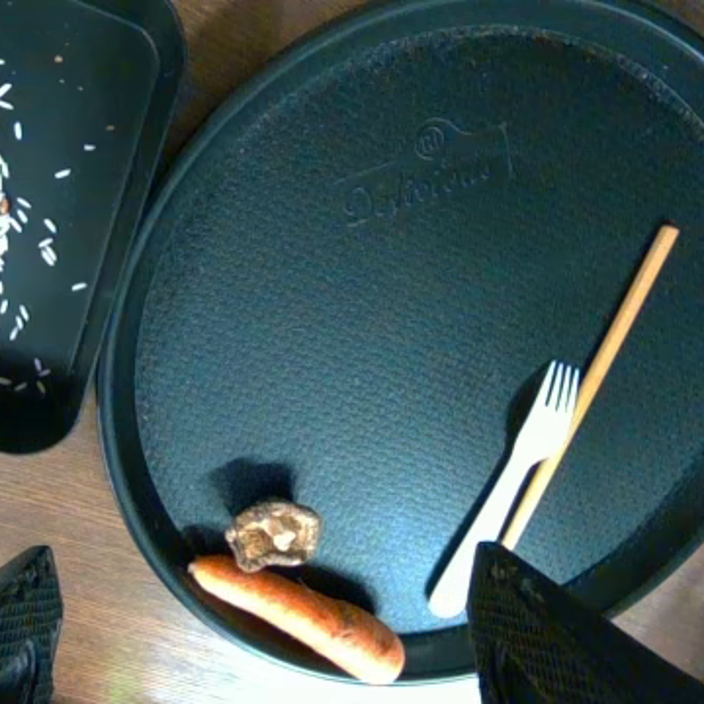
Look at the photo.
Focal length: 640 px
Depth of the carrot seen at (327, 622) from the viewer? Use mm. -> 333 millimetres.
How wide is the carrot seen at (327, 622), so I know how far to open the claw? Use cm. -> 2.5 centimetres.
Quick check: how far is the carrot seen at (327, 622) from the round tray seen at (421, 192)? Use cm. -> 22.3 centimetres.
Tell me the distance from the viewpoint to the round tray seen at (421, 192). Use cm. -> 29.2 centimetres.
